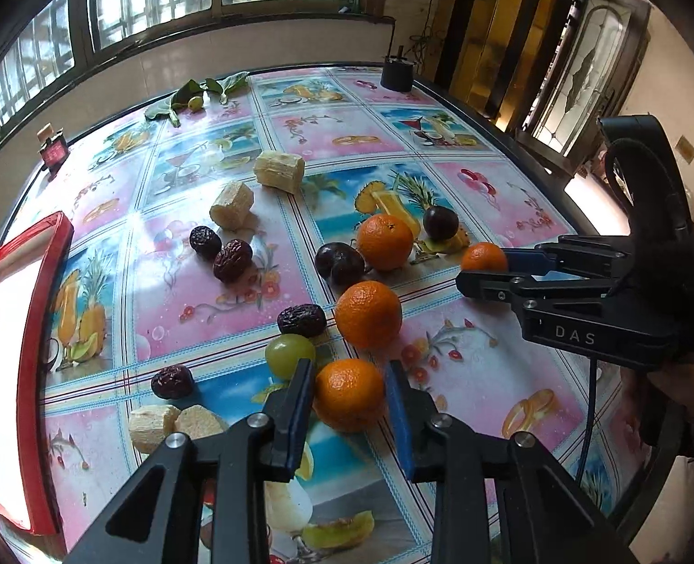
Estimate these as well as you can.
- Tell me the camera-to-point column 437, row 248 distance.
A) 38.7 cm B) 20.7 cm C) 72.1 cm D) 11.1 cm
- B)
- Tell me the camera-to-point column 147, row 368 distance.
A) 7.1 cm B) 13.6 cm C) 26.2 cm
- B)
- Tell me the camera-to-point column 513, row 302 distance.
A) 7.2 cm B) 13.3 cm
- B)
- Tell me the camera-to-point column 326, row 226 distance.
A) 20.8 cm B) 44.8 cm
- A)
